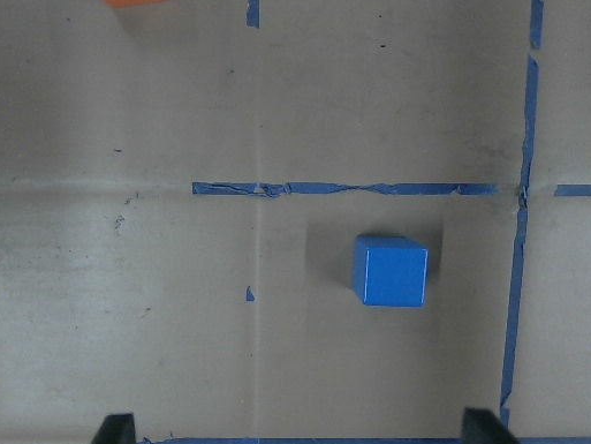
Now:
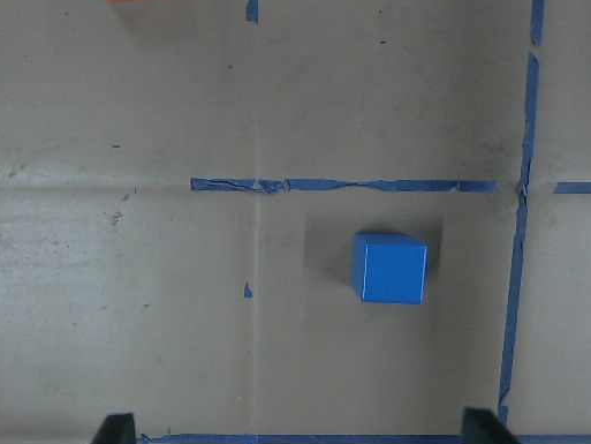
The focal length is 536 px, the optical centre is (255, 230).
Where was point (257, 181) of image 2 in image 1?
[258, 185]
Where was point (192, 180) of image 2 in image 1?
[194, 184]
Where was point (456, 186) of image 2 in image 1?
[457, 189]
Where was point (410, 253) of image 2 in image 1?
[411, 256]
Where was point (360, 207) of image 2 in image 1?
[360, 210]
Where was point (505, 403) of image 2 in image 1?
[506, 405]
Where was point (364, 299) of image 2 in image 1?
[366, 302]
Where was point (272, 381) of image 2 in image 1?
[274, 384]
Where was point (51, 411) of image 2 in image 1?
[53, 415]
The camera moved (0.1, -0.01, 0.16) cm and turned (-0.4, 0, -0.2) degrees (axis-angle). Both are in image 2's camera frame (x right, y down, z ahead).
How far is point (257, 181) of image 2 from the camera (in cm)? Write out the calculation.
Match in image 1: (258, 185)
Lens distortion: small
Without the rotation = (258, 185) rotated by (0.4, 0, 0.2) degrees = (258, 181)
Shift in x = 258 - 257 = 1 px, too small to triangulate
Depth by eye ≈ 46.3 cm
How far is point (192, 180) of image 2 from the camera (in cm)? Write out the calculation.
Match in image 1: (194, 184)
Lens distortion: small
Without the rotation = (194, 184) rotated by (0.4, 0, 0.2) degrees = (194, 180)
Shift in x = 194 - 192 = 2 px, too small to triangulate
Depth by eye ≈ 46.2 cm
